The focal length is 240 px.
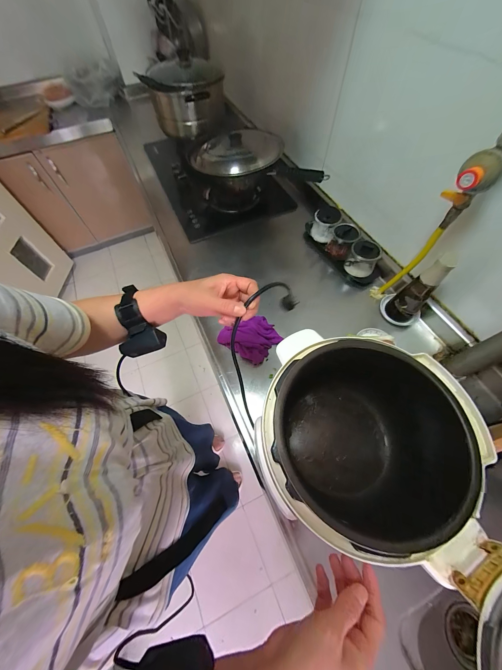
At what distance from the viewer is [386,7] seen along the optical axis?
1.741 feet

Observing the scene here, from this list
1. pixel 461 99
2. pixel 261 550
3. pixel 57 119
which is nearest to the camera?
pixel 461 99

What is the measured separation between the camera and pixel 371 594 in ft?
0.82

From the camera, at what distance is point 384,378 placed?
461 millimetres

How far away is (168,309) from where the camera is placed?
1.218 ft

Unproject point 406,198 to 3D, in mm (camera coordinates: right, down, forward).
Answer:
(641, -559, 990)

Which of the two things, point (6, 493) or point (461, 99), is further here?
point (461, 99)

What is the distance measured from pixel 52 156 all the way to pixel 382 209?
7.212 ft

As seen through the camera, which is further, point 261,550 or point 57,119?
point 57,119

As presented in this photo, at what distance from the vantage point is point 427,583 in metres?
0.42

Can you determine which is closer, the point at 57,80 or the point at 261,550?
the point at 261,550

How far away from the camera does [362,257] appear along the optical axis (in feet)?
2.26

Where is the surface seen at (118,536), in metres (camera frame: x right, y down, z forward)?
(-0.107, 0.163, 0.185)

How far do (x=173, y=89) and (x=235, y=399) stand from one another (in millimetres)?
1156

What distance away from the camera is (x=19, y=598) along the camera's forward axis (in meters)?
0.13

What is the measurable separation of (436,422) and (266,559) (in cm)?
115.6

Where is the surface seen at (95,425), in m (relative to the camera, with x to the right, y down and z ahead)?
(-0.142, 0.083, 0.210)

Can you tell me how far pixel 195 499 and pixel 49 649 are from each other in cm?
36.7

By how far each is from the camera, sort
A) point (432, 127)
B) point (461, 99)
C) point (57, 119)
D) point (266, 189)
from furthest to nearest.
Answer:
point (57, 119) > point (266, 189) > point (432, 127) > point (461, 99)

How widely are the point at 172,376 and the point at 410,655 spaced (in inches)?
54.10

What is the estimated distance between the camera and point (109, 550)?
175 mm

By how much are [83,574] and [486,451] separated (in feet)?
1.45

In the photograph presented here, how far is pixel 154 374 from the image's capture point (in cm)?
149.5
